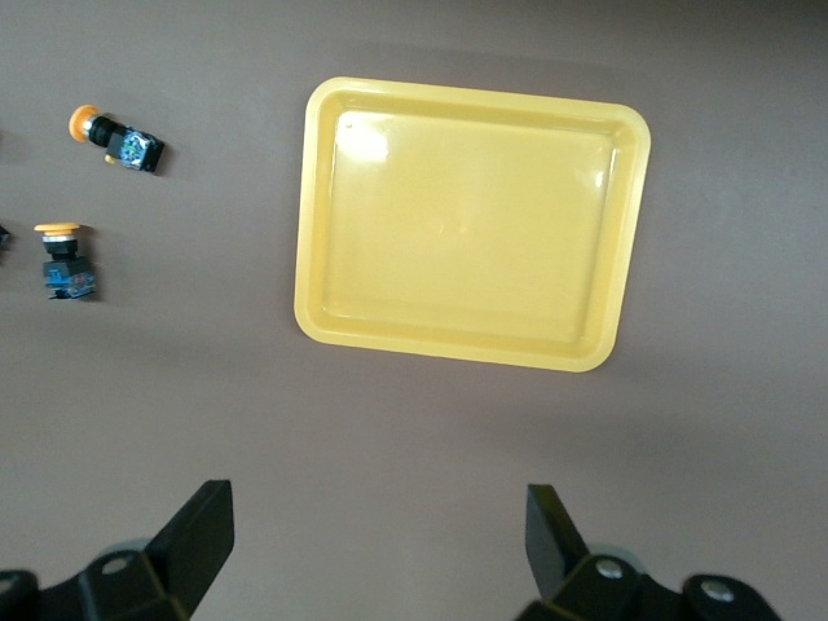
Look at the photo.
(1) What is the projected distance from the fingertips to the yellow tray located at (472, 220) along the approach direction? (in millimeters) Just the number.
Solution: 375
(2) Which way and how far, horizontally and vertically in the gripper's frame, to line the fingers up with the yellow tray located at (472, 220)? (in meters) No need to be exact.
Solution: right by 0.07, then up by 0.11
